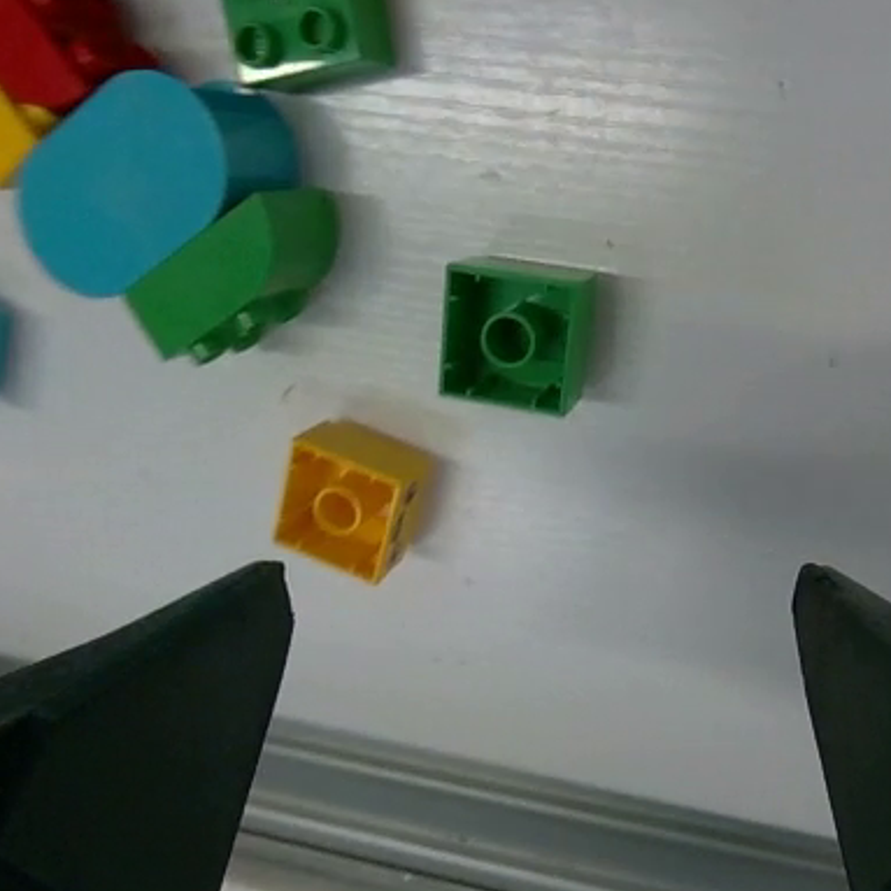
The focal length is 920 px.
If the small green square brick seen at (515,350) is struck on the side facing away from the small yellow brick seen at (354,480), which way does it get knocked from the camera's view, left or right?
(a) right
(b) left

b

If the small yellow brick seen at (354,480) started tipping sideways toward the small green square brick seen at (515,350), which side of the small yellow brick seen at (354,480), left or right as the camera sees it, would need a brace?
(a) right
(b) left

a

